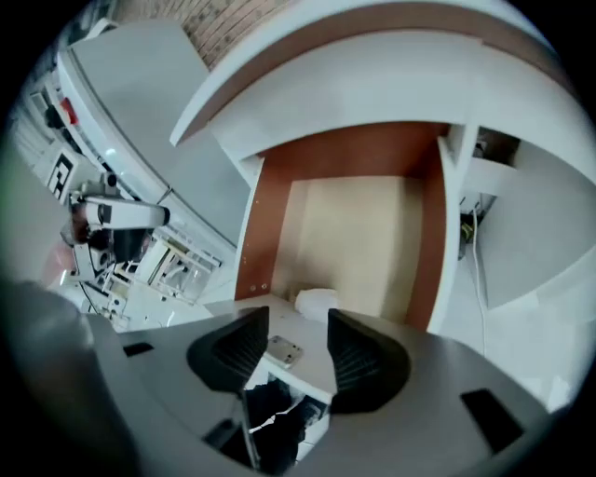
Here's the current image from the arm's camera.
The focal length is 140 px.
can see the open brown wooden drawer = 1
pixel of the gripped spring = not in view
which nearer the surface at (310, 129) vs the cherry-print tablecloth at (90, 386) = not found
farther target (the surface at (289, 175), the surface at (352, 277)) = surface at (289, 175)
